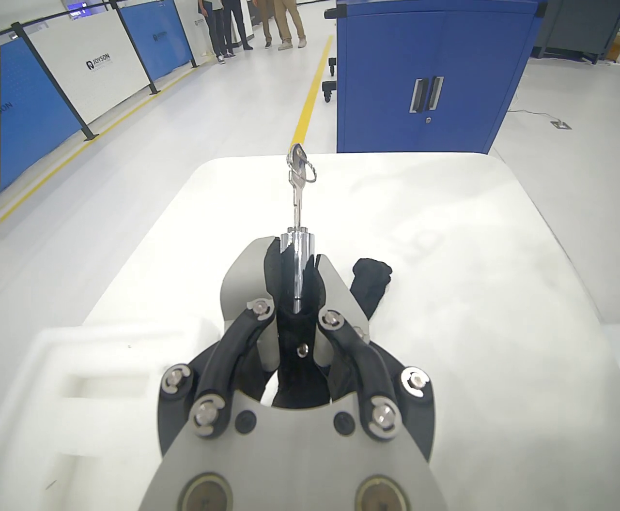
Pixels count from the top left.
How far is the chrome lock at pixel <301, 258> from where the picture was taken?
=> Depth: 5 in.
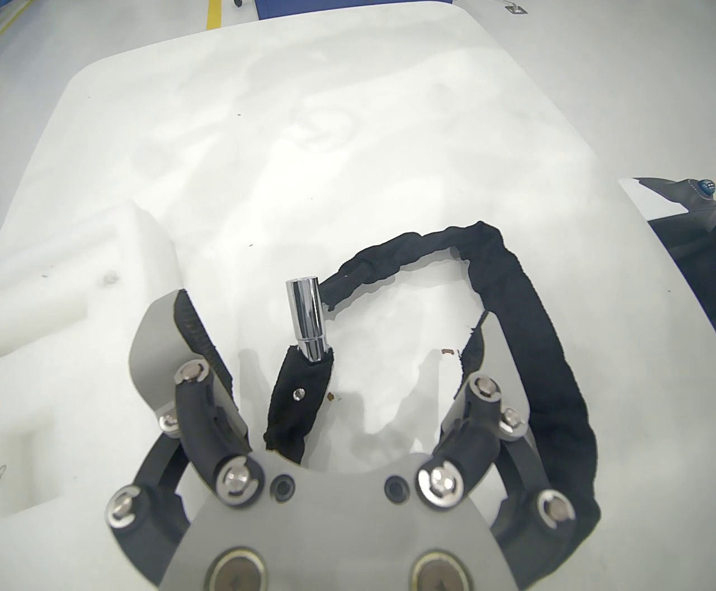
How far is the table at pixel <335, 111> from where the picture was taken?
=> Depth: 11 in.
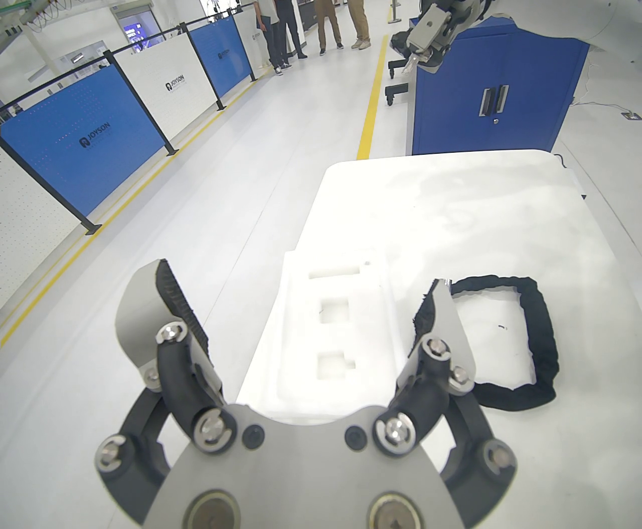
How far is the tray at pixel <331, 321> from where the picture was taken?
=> Depth: 16 in.
